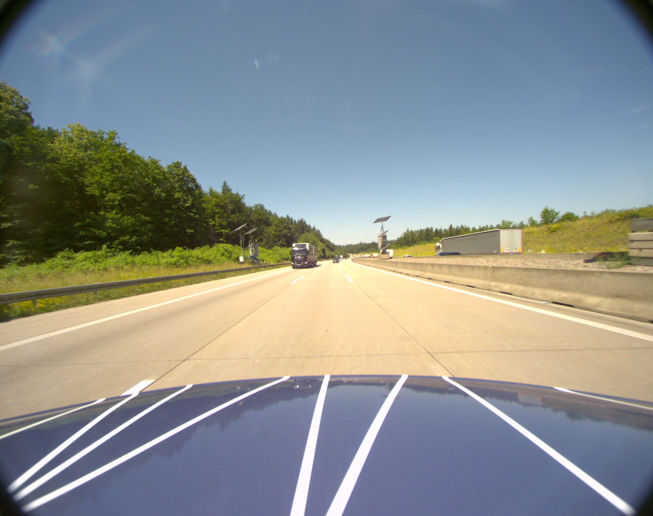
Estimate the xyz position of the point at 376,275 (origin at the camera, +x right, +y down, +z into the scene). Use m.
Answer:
(4.21, 1.25, 19.86)

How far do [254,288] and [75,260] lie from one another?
1223cm

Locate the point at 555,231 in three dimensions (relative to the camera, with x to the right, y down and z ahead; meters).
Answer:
(35.11, -4.46, 35.38)

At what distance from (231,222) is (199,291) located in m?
60.6

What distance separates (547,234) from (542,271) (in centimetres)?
4022

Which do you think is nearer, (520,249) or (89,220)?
(520,249)

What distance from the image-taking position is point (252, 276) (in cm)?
2285

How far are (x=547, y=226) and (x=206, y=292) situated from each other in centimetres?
4904

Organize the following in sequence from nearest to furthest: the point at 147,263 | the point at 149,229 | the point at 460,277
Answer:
the point at 460,277 < the point at 147,263 < the point at 149,229

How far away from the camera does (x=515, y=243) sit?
24006 millimetres

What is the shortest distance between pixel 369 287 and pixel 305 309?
5.68 meters

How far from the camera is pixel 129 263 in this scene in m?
16.4

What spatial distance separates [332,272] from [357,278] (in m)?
8.42

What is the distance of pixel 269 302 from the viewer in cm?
893

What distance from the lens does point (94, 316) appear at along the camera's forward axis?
24.4ft

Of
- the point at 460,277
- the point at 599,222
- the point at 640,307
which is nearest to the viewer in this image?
the point at 640,307

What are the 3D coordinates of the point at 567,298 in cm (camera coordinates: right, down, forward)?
(662, 106, 633)

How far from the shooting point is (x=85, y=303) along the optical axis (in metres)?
8.90

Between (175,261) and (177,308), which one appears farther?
(175,261)

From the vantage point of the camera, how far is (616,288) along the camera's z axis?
17.2ft

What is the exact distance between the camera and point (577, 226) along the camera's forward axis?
32.4 m

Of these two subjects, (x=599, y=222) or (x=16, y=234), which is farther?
(x=599, y=222)

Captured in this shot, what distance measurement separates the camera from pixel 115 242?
30833 mm
